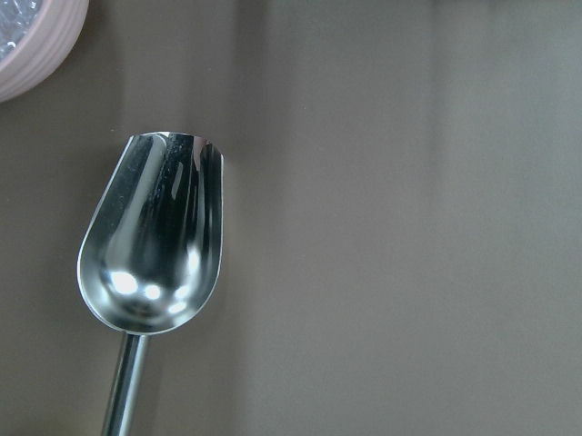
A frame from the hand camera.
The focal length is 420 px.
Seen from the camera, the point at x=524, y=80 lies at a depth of 318 mm.
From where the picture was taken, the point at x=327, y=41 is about 320 mm away.
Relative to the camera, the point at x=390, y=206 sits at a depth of 324 mm.
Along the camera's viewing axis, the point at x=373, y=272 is 327 mm out.
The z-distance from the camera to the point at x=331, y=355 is 330 mm.
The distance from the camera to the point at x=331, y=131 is 322 mm.
